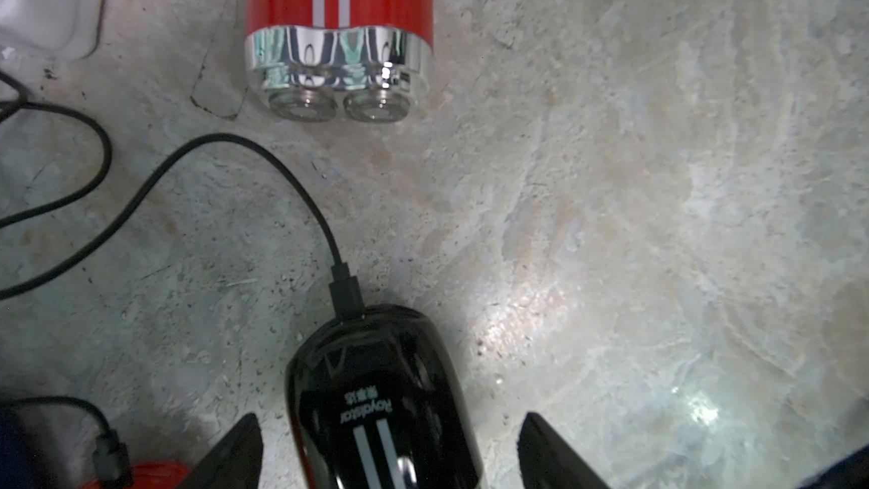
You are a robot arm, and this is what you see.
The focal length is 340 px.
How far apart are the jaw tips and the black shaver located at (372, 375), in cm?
Around 1.4 cm, I'd say.

